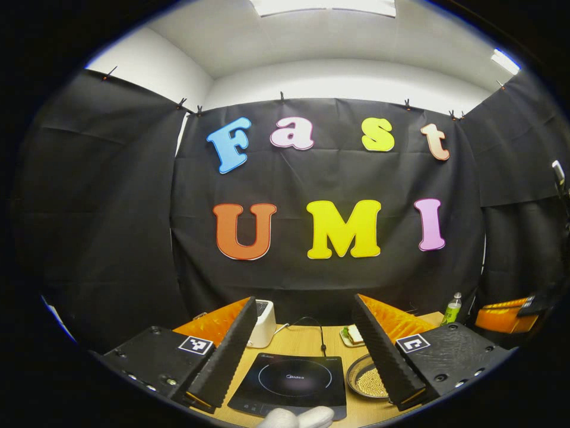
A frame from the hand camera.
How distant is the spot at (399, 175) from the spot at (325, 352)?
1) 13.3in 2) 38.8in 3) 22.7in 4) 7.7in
2
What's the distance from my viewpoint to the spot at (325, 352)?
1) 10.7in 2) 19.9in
2
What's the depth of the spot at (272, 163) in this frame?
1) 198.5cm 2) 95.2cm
2
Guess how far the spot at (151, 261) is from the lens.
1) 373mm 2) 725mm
2
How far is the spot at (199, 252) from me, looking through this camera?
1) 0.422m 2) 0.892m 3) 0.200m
2
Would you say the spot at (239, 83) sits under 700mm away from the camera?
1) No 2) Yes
1
